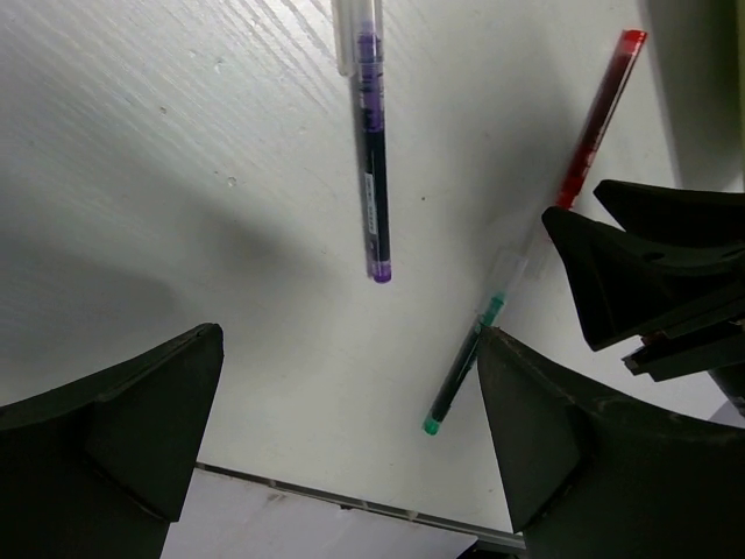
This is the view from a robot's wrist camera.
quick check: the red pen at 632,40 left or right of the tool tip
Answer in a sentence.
Relative to the end effector, the red pen at 632,40 falls on the right.

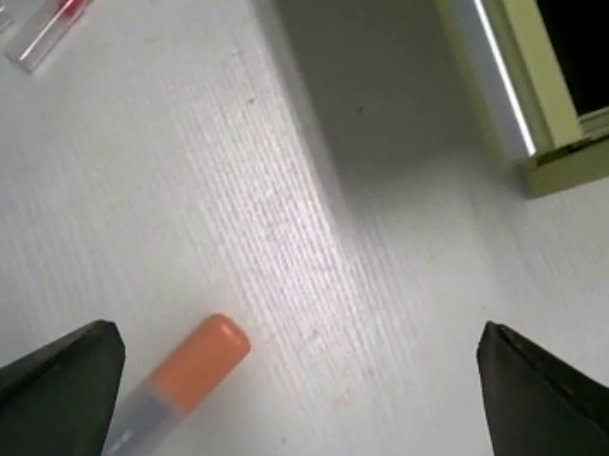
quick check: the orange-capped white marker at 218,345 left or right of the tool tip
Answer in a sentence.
Relative to the end effector, the orange-capped white marker at 218,345 falls on the left.

